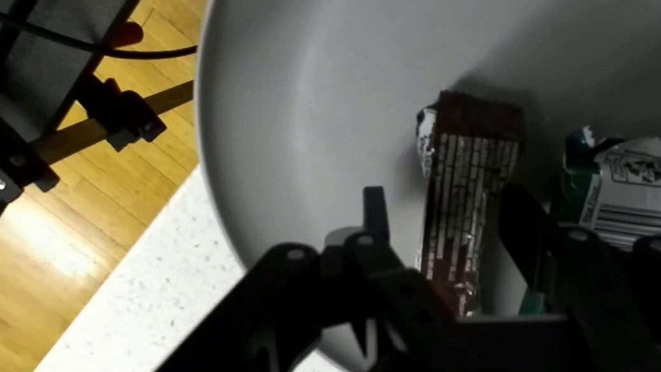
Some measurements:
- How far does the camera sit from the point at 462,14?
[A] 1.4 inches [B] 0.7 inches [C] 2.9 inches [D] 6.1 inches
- [D] 6.1 inches
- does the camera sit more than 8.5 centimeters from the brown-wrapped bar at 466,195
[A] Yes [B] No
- [A] Yes
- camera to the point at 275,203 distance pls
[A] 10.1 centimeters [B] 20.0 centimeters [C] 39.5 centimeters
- [B] 20.0 centimeters
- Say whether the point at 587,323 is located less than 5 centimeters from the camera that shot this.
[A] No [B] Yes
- [A] No
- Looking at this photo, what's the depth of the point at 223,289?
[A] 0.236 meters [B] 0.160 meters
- [A] 0.236 meters
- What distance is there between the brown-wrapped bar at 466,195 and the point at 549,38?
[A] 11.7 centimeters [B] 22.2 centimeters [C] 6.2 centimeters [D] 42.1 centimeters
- [C] 6.2 centimeters
